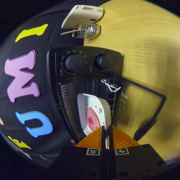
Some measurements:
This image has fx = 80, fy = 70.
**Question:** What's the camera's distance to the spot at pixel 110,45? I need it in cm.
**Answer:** 23.6 centimetres

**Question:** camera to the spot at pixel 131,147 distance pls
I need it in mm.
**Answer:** 54 millimetres

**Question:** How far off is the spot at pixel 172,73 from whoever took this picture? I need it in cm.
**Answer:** 10.2 centimetres

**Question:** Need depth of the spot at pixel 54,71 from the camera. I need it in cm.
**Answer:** 13.2 centimetres

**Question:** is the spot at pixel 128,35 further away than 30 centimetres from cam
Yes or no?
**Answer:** no

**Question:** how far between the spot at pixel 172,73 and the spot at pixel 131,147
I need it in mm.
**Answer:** 187 millimetres

